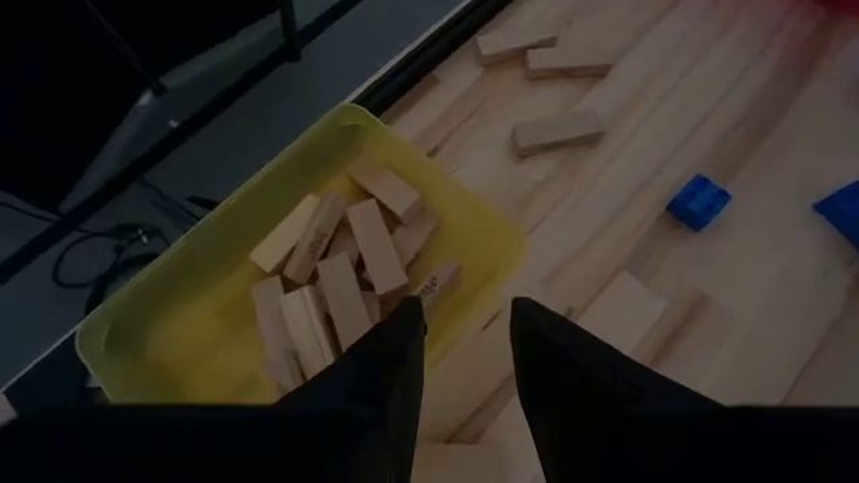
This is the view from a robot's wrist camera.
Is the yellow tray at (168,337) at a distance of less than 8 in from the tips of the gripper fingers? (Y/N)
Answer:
N
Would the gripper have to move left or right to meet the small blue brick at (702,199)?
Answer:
Confirmed: right.
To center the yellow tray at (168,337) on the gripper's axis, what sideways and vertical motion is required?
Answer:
In the gripper's own frame, pointing the fingers straight at the yellow tray at (168,337) calls for a shift of 21.9 cm to the left and 12.9 cm down.
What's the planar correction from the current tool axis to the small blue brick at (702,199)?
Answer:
Shift 20.0 cm to the right and 2.6 cm down.
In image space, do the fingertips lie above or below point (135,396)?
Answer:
In the image, the fingertips are above point (135,396).
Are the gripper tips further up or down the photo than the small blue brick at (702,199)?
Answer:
The gripper tips are further down in the photo.
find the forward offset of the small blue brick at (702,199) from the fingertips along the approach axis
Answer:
23.4 cm in the pointing direction.
